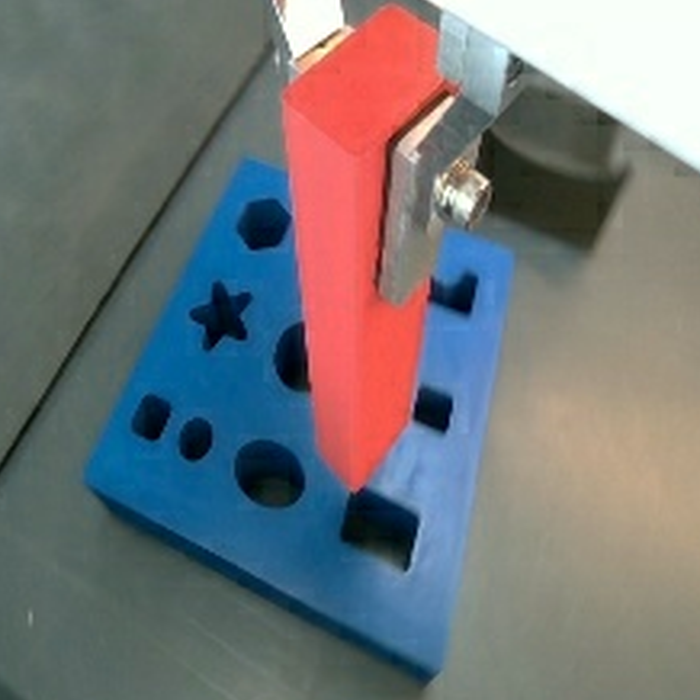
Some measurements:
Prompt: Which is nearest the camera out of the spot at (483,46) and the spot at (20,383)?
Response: spot at (483,46)

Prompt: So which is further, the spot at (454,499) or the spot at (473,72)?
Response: spot at (454,499)

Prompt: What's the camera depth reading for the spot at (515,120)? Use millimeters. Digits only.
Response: 487

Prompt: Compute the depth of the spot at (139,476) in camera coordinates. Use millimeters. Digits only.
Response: 307

